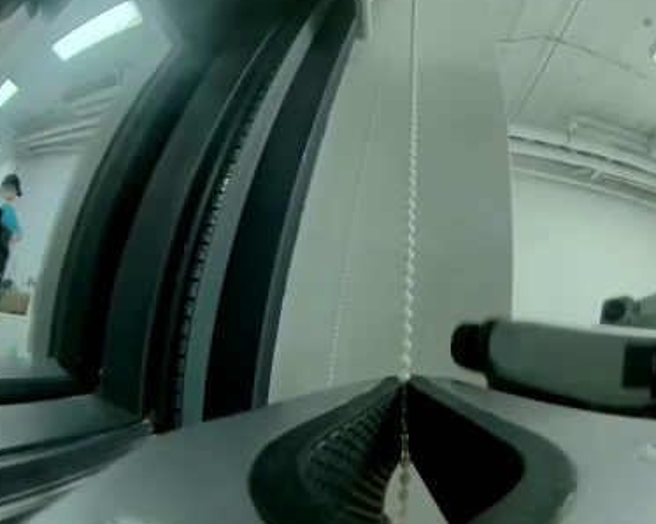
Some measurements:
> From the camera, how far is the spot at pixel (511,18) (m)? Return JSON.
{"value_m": 0.92}
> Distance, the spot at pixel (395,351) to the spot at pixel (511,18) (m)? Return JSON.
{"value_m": 1.88}
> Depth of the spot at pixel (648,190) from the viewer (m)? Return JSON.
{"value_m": 1.32}
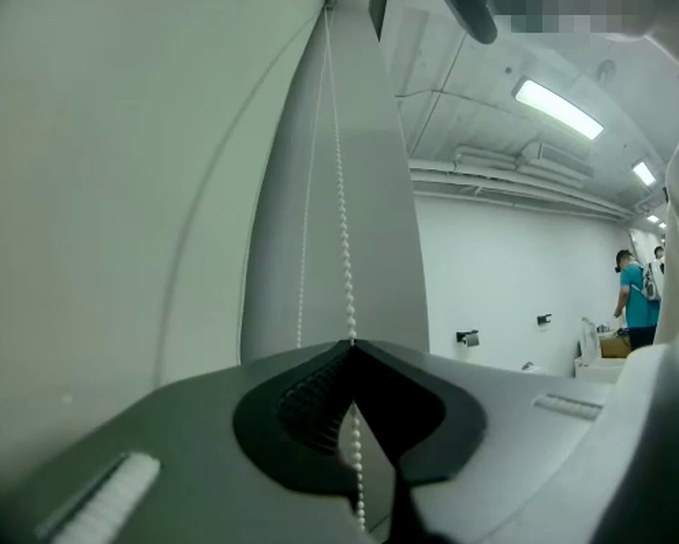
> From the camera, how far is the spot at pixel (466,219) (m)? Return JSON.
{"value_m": 2.12}
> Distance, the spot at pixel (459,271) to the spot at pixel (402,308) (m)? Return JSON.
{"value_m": 2.15}
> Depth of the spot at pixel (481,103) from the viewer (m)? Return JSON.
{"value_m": 1.17}
